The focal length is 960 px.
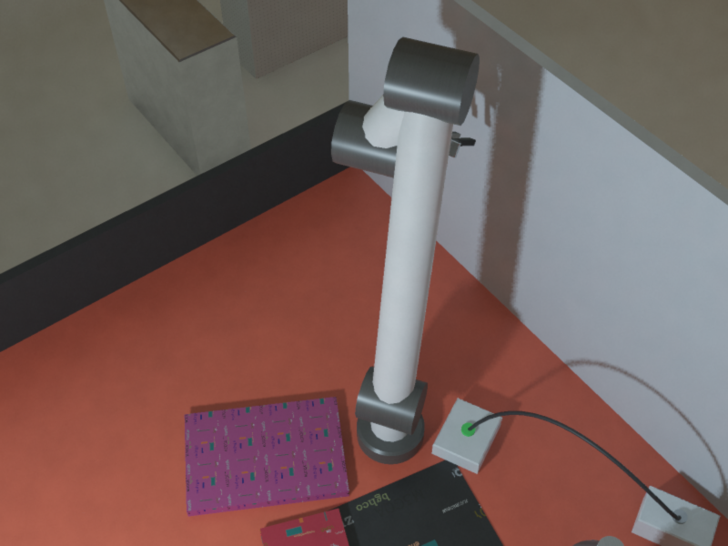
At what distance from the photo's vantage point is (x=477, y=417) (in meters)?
1.463

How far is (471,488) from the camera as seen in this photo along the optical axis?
1.422 meters

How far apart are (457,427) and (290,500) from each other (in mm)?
273

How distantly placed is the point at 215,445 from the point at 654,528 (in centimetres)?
64.9

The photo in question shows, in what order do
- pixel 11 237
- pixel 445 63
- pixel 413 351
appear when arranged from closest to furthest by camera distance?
1. pixel 445 63
2. pixel 413 351
3. pixel 11 237

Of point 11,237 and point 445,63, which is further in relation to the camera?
point 11,237

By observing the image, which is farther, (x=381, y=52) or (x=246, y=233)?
(x=246, y=233)

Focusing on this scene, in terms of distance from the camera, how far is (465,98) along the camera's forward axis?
3.380ft

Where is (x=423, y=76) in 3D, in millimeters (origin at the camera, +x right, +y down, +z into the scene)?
(63, -207, 1011)

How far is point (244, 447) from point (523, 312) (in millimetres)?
510

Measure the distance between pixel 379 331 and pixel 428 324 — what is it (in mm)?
329

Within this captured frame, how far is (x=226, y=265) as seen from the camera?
1688mm

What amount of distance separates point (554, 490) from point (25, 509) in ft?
2.562

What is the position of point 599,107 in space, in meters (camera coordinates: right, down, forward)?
(0.294, -0.206, 1.194)

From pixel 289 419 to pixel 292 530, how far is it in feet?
0.594

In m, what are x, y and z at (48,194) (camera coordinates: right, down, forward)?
(-0.878, -0.219, 2.662)

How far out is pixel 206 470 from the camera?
1.421 m

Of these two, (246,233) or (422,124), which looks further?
(246,233)

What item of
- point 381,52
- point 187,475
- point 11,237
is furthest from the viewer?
point 11,237

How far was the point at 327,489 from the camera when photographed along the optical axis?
4.602ft

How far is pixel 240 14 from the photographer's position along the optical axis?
2.818m

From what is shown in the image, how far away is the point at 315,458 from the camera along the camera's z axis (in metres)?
1.434

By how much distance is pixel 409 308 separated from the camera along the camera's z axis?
123.3 centimetres
